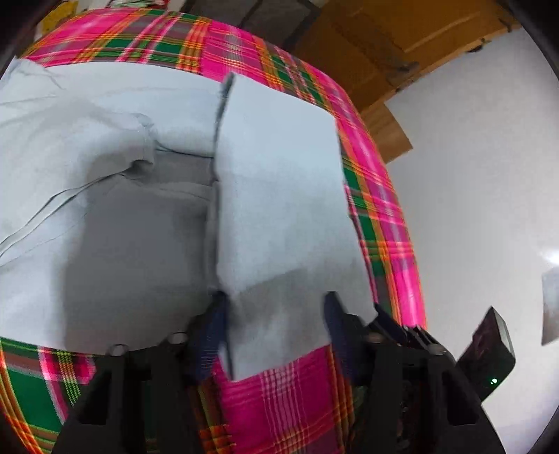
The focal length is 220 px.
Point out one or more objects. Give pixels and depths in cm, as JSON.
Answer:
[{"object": "pale blue garment", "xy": [115, 217], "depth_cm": 9.2}, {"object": "plaid tablecloth", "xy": [289, 394], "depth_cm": 12.4}]

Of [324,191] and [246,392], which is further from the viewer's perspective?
[324,191]

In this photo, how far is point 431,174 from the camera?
2.538ft

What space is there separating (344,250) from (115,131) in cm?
20.7

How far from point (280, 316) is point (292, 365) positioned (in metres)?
0.04

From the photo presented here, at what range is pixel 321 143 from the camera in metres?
0.22

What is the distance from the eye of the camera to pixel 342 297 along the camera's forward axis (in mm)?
175

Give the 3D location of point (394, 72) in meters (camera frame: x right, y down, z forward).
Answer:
(0.500, -0.711, 0.603)

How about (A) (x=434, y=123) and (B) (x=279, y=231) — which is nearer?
(B) (x=279, y=231)

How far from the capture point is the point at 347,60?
2.542ft

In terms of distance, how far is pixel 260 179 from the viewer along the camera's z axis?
0.521 ft

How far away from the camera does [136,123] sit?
0.320 ft

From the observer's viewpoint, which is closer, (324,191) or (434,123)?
(324,191)

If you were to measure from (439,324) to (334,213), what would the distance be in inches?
40.55

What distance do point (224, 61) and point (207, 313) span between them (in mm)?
306

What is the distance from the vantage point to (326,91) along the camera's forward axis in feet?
1.25

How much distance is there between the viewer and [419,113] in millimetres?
746

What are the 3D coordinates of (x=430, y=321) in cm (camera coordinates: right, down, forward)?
(76.5, 40.6, 81.6)
